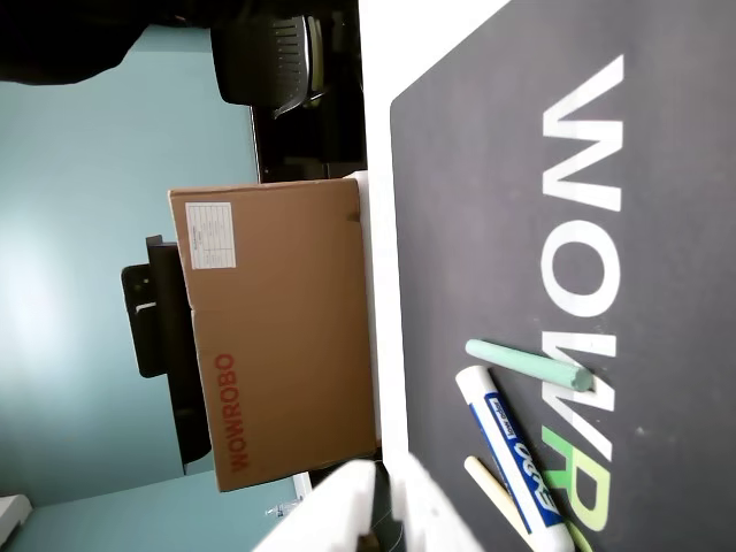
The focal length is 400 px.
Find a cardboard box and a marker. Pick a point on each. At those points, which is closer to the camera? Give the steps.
Cardboard box: pixel (271, 253), depth ≈ 50.4 cm
Marker: pixel (543, 522), depth ≈ 17.8 cm
Compare the depths: 17.8 < 50.4
Closer: marker
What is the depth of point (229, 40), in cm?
161.2
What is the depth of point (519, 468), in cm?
19.2
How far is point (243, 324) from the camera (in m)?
0.51
